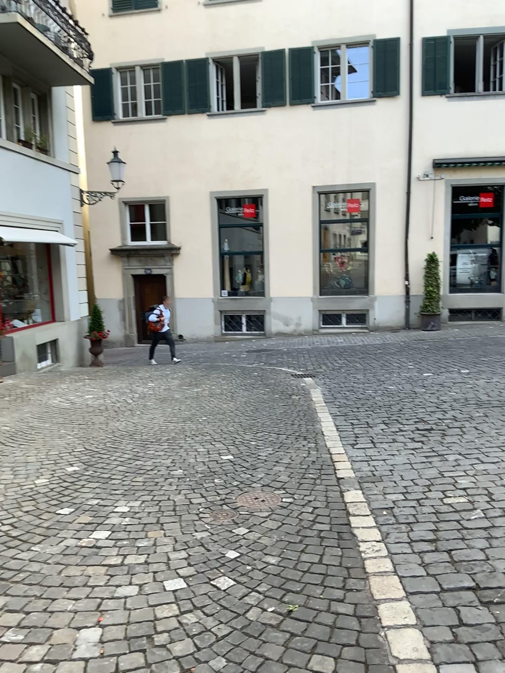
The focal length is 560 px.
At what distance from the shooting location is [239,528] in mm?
3281

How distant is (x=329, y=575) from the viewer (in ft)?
8.95

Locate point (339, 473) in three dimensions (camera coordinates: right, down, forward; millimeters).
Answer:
(643, 1041, 4199)

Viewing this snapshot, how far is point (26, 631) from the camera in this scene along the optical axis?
7.58 ft

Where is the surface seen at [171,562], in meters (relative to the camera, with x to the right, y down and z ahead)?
(-0.42, 1.17, 2.87)

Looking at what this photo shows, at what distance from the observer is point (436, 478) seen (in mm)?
3963

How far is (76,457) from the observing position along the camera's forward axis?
4.74m

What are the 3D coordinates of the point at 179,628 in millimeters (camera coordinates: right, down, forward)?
(-308, 1212, 2307)

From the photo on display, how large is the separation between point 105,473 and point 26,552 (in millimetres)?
1293

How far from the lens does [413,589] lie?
2564 mm

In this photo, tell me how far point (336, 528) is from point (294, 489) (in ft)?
2.25

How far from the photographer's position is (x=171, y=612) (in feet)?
7.93

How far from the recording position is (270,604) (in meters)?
2.48

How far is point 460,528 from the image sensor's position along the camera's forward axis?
3160 millimetres
